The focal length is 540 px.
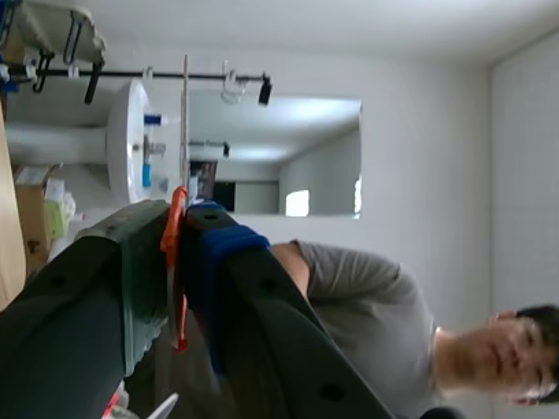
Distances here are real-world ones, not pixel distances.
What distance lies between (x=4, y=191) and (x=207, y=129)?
2.38 m

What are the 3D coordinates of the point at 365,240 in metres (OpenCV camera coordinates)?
(0.430, 0.156, 2.791)

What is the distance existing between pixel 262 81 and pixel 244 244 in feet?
6.13

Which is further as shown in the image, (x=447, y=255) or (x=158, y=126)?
(x=447, y=255)

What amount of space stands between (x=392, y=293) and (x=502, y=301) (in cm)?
196.5

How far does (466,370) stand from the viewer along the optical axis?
101.7 cm

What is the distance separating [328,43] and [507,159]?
1.06 meters

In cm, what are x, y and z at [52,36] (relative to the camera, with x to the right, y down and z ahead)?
(-91.5, -70.1, 207.3)

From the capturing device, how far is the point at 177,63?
8.507ft

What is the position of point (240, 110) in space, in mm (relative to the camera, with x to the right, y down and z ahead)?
(-206, -514, 2762)

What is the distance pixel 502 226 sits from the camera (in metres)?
2.78

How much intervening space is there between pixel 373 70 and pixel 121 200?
143.5cm

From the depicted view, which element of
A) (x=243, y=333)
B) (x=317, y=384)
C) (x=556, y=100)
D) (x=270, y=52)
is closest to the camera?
(x=317, y=384)

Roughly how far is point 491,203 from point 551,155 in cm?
47.5

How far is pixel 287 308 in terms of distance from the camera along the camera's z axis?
85 millimetres

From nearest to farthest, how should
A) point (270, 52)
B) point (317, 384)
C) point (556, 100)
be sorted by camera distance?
point (317, 384) → point (556, 100) → point (270, 52)

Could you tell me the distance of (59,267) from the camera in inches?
3.58

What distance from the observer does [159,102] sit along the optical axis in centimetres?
257.0

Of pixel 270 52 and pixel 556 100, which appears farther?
pixel 270 52

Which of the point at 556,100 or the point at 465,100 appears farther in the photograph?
the point at 465,100

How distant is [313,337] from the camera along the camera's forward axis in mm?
78

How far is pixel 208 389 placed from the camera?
1.03m

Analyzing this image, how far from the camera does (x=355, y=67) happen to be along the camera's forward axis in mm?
2764
